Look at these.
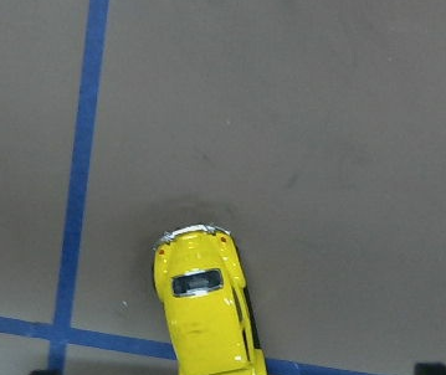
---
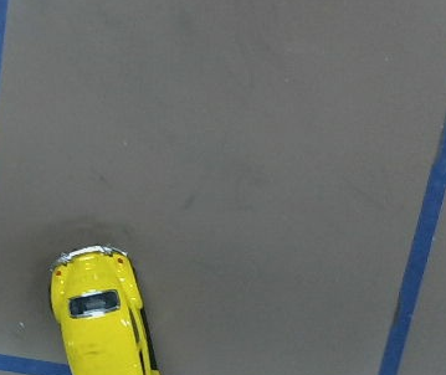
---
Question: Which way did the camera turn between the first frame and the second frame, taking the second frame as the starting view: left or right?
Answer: Left

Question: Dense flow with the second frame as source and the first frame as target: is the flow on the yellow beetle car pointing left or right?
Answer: Right

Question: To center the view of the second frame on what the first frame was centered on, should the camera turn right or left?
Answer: Left

